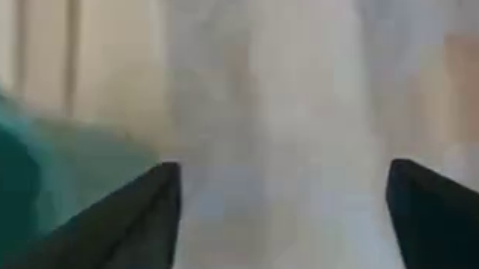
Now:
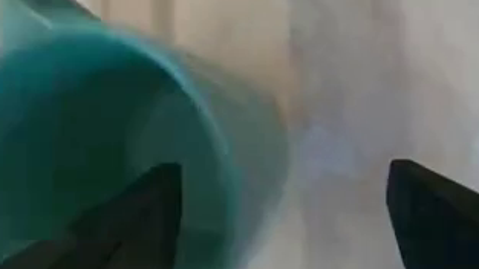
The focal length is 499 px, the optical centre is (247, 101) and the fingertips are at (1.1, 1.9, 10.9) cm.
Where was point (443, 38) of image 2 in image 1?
[287, 105]
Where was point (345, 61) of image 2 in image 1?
[211, 120]
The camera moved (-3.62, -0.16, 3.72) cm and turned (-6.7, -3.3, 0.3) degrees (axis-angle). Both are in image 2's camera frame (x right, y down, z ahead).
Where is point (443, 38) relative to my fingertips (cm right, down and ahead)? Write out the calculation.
Match in image 1: (287, 105)
Lens distortion: small
Without the rotation = (287, 105) rotated by (6.7, 3.3, -0.3) degrees = (316, 46)
Shift in x = 316 − 443 = -127 px
Pixels from centre = 316 − 247 = 69 px
Depth = (focal length × move right − pixels from centre × move ahead) ÷ shift = (499 × (-3.62) − 69 × 3.72) ÷ (-127) = (-1806.38 − 256.68) ÷ (-127) = -2063.06 ÷ (-127) = 16.2 cm
Right of the camera = (x − centre x) × depth ÷ focal length = (443 − 247) × 16.2 ÷ 499 = 6.4 cm
Down from the camera = (y − centre y) × depth ÷ focal length = (38 − 101) × 16.2 ÷ 499 = -2.0 cm
Offset = (right, down, depth) − fingertips = (6.4, -2.0, 16.2) − (1.1, 1.9, 10.9) = (5.3, -3.9, 5.3) cm
Between the fingers? no
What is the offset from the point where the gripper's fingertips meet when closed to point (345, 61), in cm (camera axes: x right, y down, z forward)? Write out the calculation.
Match in image 1: (211, 120)
Lens distortion: small
Without the rotation = (211, 120) rotated by (6.7, 3.3, -0.3) degrees = (240, 62)
Shift in x = 240 − 345 = -105 px
Pixels from centre = 240 − 247 = -7 px
Depth = (focal length × move right − pixels from centre × move ahead) ÷ shift = (499 × (-3.62) − (-7) × 3.72) ÷ (-105) = (-1806.38 − (-26.04)) ÷ (-105) = -1780.34 ÷ (-105) = 17.0 cm
Right of the camera = (x − centre x) × depth ÷ focal length = (345 − 247) × 17.0 ÷ 499 = 3.3 cm
Down from the camera = (y − centre y) × depth ÷ focal length = (61 − 101) × 17.0 ÷ 499 = -1.4 cm
Offset = (right, down, depth) − fingertips = (3.3, -1.4, 17.0) − (1.1, 1.9, 10.9) = (2.2, -3.3, 6.1) cm
Between the fingers? no
